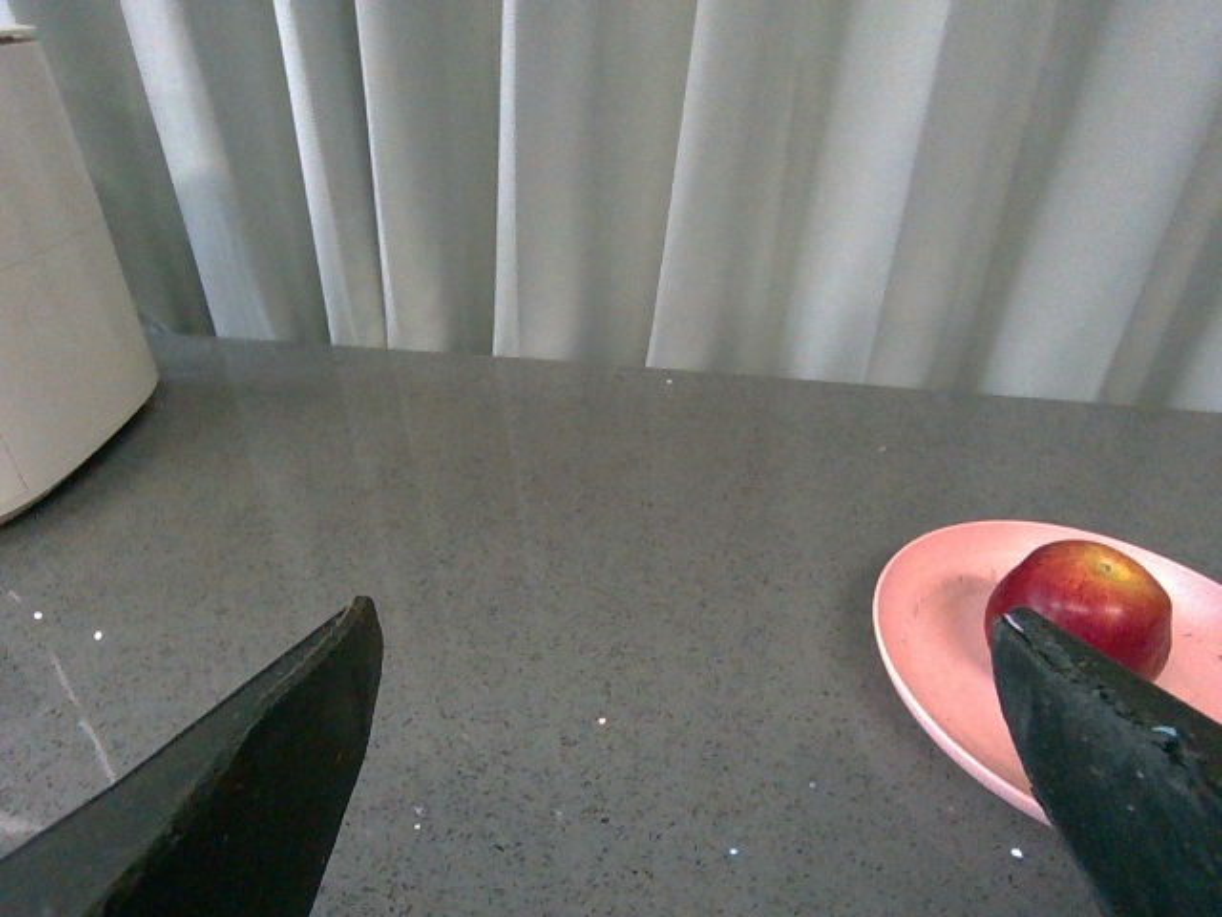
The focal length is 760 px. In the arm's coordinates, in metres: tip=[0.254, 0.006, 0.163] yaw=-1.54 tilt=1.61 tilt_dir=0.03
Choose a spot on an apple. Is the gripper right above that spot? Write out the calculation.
Apple: pixel (1081, 595)
Spot straight below the gripper: below the image
Error right in the image ≈ 0.227 m
Error up in the image ≈ 0.216 m
Image right, in the arm's axes = (cos(yaw), sin(yaw)) = (cos(-1.54), sin(-1.54)) = (0.031, -1.000)
Image up, in the arm's axes = (-sin(yaw), cos(yaw)) = (1.000, 0.031)
Move = error right × image right + error up × image up = 0.227 × (0.031, -1.000) + 0.216 × (1.000, 0.031) = (0.223, -0.220) m
Goal = tip + move = (0.254, 0.006) + (0.223, -0.220) = (0.477, -0.214) m
Distance to move = √(0.223² + (-0.220)²) = 0.313 m
Lined up (within 0.02 m)? 0.313 ≥ 0.02, so no
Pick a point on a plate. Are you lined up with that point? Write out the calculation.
Plate: pixel (927, 640)
Spot straight below the gripper: below the image
Error right in the image ≈ 0.178 m
Error up in the image ≈ 0.254 m
Image right, in the arm's axes = (cos(yaw), sin(yaw)) = (cos(-1.54), sin(-1.54)) = (0.031, -1.000)
Image up, in the arm's axes = (-sin(yaw), cos(yaw)) = (1.000, 0.031)
Move = error right × image right + error up × image up = 0.178 × (0.031, -1.000) + 0.254 × (1.000, 0.031) = (0.260, -0.170) m
Goal = tip + move = (0.254, 0.006) + (0.260, -0.170) = (0.514, -0.164) m
Distance to move = √(0.260² + (-0.170)²) = 0.311 m
Lined up (within 0.02 m)? 0.311 ≥ 0.02, so no
